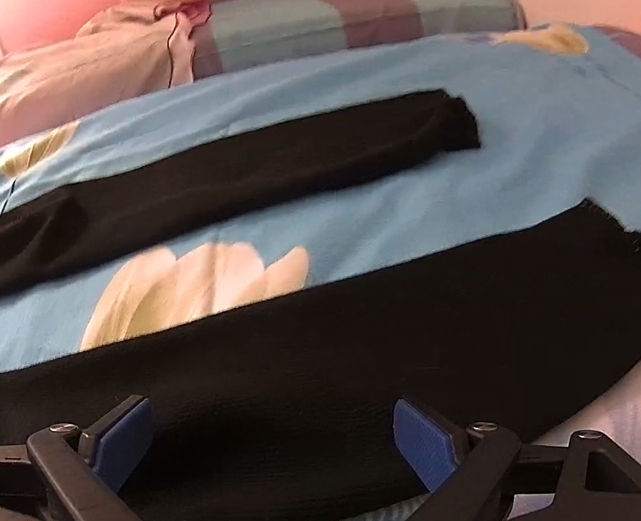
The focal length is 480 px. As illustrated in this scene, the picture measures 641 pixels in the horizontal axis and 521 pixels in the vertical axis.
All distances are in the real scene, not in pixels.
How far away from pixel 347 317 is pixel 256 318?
0.129ft

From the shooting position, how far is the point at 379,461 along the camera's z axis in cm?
15.3

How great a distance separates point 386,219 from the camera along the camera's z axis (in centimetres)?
26.8

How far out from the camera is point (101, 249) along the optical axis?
284 mm

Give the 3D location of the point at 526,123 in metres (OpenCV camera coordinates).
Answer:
(0.159, -0.105, 0.337)

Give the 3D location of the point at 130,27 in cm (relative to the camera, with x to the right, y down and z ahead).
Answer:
(-43.7, -56.4, 100.0)

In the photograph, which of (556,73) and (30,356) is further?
(556,73)

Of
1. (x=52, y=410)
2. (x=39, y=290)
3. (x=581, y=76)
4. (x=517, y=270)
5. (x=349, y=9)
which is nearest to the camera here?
(x=52, y=410)

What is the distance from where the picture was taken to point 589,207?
9.33 inches

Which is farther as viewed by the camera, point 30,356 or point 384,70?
point 384,70

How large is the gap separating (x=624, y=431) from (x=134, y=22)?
123.8 centimetres

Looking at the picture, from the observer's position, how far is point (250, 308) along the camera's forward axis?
0.708 ft

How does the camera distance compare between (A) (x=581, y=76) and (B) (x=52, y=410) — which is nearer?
(B) (x=52, y=410)

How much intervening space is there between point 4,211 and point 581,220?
445mm

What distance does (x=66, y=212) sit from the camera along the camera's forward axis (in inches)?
12.70

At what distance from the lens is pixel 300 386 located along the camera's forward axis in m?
0.179

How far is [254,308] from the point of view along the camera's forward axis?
0.215 m

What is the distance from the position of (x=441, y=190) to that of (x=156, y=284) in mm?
174

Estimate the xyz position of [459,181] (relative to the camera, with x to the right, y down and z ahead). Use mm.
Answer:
(86, -48, 288)

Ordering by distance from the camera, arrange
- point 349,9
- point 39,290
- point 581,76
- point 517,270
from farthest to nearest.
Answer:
1. point 349,9
2. point 581,76
3. point 39,290
4. point 517,270

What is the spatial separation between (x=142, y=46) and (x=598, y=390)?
37.38 inches

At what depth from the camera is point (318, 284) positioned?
236 millimetres

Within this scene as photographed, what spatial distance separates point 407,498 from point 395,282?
0.329ft
